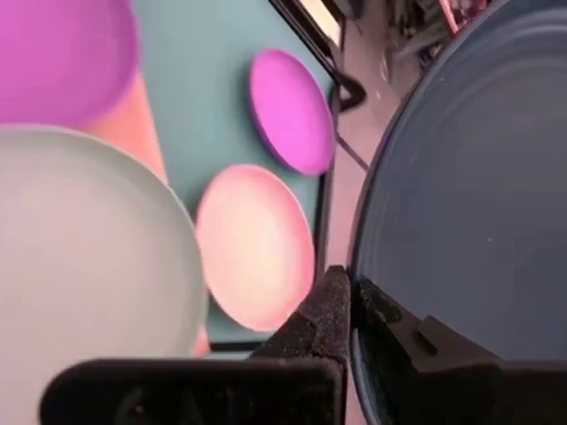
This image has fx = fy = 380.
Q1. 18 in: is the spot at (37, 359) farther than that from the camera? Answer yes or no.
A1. No.

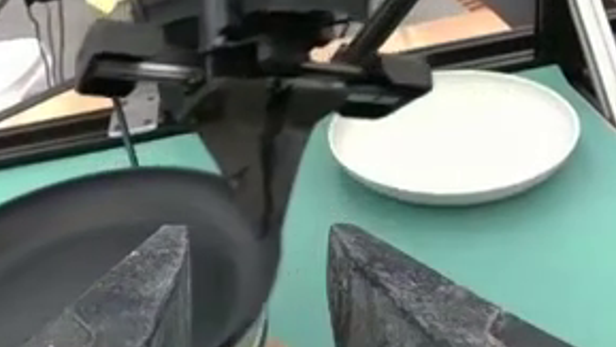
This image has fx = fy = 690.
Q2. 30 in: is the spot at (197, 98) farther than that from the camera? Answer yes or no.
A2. No.

